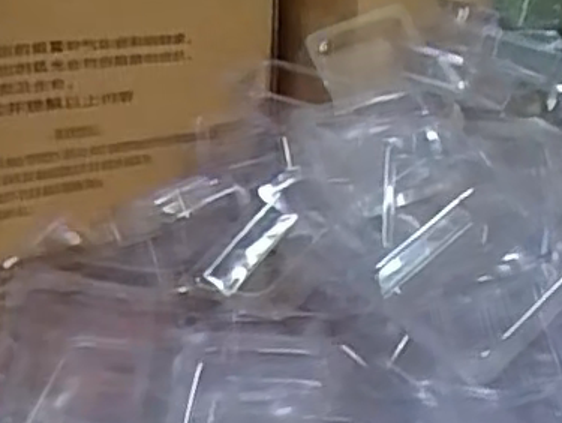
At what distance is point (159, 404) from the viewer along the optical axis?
1.547 ft

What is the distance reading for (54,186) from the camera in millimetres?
577

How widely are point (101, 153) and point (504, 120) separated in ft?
0.86

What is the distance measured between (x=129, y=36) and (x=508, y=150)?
0.26m

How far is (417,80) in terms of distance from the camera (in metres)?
0.53

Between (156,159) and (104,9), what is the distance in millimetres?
109

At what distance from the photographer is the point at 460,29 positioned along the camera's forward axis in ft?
1.96

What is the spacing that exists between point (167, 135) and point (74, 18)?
10.1cm

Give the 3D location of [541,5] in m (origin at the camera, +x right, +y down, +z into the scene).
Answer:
(0.169, -0.133, 0.544)

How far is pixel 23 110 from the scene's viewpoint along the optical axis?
21.81 inches

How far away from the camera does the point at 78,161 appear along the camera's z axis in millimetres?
581

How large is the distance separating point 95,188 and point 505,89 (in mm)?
275

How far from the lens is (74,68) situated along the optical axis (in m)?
0.56

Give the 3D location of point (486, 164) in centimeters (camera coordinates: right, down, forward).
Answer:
(12.5, -2.8, 52.0)

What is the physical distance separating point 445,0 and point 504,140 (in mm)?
126

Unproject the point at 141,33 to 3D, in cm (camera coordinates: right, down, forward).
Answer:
(-9.1, -11.6, 57.1)

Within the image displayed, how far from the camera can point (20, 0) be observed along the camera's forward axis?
20.65 inches

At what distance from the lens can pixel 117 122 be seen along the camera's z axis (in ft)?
1.92
